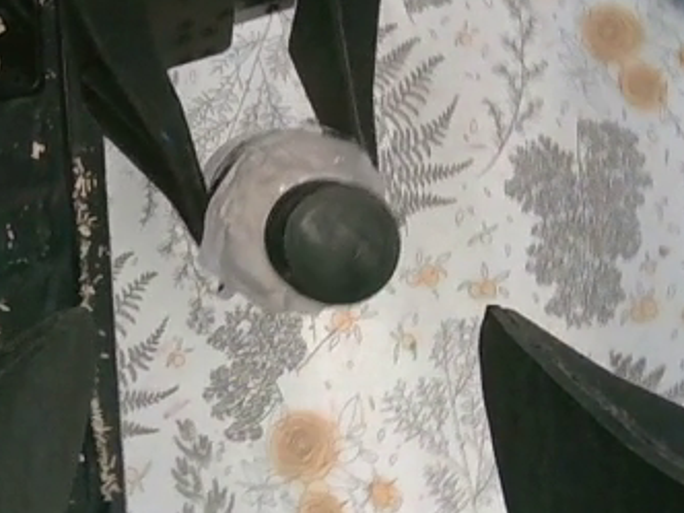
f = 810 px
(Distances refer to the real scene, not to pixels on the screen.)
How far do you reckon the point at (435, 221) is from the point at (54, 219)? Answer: 245 millimetres
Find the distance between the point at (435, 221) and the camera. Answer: 508 millimetres
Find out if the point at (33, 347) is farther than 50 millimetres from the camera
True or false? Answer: true
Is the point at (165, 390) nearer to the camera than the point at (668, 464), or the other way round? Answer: the point at (668, 464)
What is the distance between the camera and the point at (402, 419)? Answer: 489 millimetres
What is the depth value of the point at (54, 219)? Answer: 516 millimetres
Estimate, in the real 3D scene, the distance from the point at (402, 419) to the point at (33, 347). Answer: 390 millimetres
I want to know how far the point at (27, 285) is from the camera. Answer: 506 millimetres
